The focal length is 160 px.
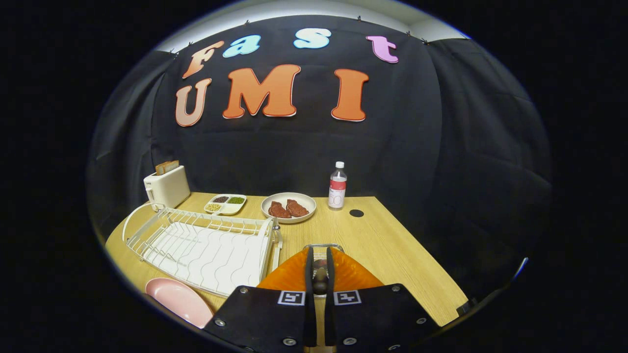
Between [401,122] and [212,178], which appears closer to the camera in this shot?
[401,122]

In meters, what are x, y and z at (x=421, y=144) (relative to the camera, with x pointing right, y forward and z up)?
(0.512, 0.651, 0.217)

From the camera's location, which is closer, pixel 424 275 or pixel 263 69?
pixel 424 275

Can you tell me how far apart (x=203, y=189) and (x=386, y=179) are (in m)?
0.961

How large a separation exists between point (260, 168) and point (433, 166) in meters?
0.858

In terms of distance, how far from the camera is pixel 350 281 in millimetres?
83

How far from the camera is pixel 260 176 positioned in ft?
2.303

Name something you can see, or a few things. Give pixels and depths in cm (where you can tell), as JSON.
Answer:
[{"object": "pink plate", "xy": [179, 300]}, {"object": "spoon", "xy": [320, 280]}, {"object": "dish rack", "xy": [206, 245], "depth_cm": 31.5}]

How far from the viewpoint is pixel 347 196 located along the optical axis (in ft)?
2.520

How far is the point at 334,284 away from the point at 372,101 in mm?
752

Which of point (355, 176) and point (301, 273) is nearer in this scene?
point (301, 273)

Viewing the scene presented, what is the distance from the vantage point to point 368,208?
0.611 metres

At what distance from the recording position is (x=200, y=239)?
33.0 cm

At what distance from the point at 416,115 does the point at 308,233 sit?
2.485ft

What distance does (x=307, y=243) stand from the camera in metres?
0.390

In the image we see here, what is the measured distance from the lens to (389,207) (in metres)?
0.790

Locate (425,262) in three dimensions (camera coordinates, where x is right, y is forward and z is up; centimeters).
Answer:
(28.0, 29.6, -23.5)

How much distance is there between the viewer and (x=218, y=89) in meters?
0.510
